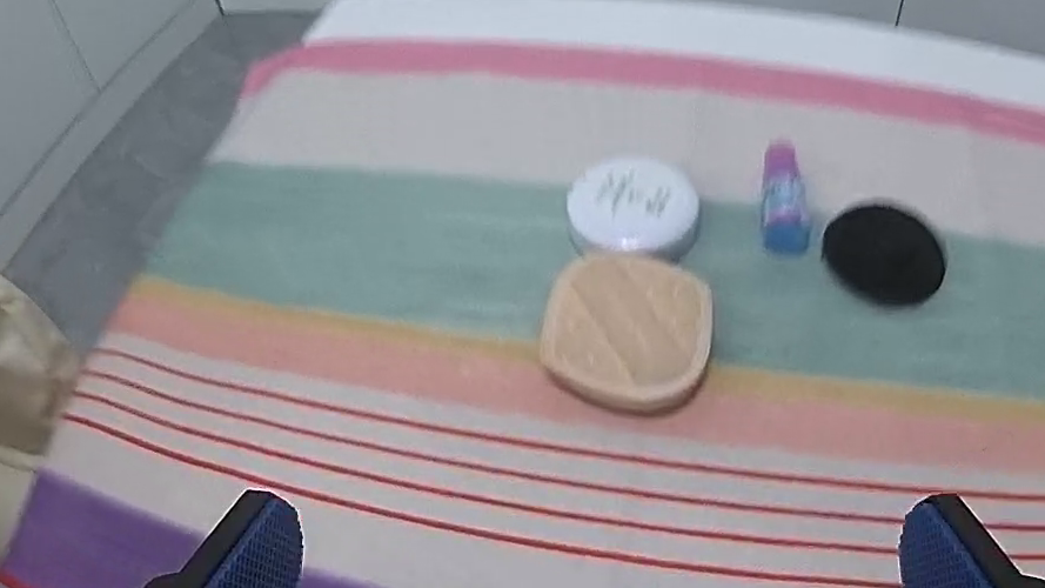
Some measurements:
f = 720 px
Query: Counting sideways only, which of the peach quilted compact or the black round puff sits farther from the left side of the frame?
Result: the black round puff
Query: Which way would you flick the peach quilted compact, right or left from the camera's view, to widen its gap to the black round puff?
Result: left
